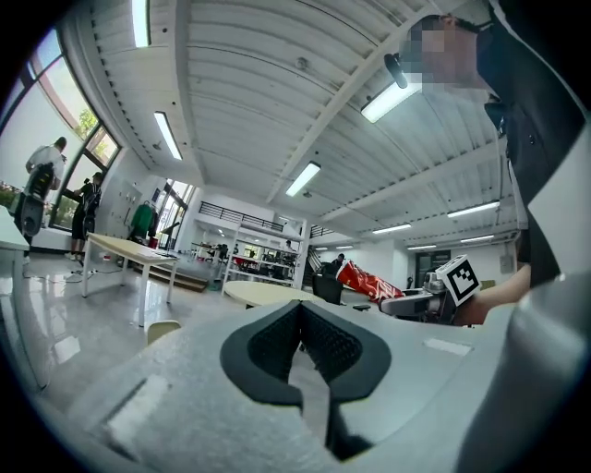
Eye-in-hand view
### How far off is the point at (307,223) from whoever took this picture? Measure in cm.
I'd say 435.1 cm.

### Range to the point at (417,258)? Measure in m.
Close to 4.494 m.

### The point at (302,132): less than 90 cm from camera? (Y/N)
N

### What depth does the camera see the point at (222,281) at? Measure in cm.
Roughly 322.7 cm.

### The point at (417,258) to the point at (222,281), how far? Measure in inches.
Just about 269.8 in.

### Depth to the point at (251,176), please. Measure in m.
It's 3.065 m away.

